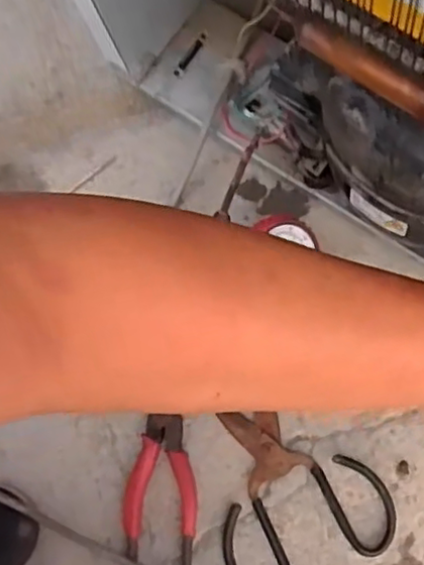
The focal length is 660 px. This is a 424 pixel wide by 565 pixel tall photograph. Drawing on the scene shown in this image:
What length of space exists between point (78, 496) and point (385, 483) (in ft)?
0.86

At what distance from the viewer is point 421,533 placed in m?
0.51

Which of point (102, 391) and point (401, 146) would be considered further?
point (401, 146)

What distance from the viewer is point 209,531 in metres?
0.54

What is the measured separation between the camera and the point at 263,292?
0.843 feet

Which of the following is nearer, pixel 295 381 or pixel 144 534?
pixel 295 381

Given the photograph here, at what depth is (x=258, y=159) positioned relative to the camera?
1.954ft

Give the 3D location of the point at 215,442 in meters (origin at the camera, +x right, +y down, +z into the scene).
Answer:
(0.004, 0.140, 0.566)

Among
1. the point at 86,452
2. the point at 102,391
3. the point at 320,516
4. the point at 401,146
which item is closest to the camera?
the point at 102,391

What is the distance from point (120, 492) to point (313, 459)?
169mm

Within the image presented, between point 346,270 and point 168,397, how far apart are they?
0.09m

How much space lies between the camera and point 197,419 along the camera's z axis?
579 millimetres

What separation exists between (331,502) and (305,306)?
32.4 cm

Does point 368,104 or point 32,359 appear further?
point 368,104

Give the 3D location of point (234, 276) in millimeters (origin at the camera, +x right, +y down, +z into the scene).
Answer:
(9, -2, 253)

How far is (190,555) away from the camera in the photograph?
539mm

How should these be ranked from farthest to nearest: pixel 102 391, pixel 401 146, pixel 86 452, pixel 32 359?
pixel 86 452, pixel 401 146, pixel 102 391, pixel 32 359

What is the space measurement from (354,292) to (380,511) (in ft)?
1.06

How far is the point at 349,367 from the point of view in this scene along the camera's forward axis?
0.899ft

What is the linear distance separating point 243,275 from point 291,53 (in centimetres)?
32.5

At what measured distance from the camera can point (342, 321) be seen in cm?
26.7

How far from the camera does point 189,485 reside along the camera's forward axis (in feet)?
1.81

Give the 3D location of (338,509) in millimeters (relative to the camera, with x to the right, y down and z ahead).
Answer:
(105, 189, 524)
